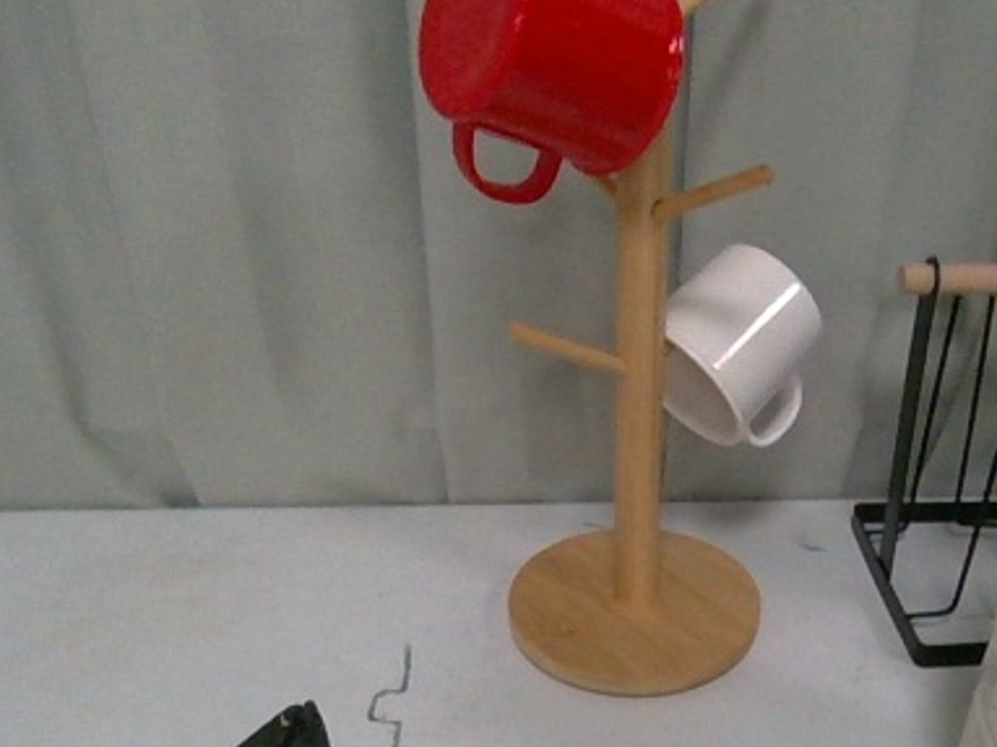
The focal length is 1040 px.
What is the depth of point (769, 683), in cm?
48.4
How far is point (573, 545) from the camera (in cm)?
55.3
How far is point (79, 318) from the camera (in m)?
0.52
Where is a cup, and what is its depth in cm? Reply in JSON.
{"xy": [743, 324], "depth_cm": 45.6}
